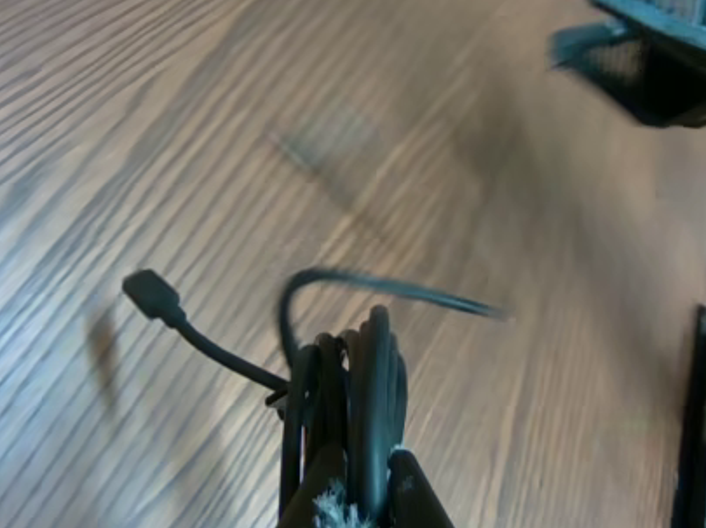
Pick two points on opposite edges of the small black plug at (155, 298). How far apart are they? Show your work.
Actual size ≈ 2.9 cm
Opposite edges: (130, 273), (178, 321)
Size in the image = sqrt((178 - 130)^2 + (321 - 273)^2) = 68 px
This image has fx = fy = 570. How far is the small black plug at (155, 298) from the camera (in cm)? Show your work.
Depth = focal length * actual size / size in the image = 570 * 2.9 / 68 = 24.3 cm
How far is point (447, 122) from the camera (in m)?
0.406
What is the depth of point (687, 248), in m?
0.610
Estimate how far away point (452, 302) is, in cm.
36.1
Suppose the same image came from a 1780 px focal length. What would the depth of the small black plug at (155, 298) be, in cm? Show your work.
Depth = focal length * actual size / size in the image = 1780 * 2.9 / 68 = 75.9 cm
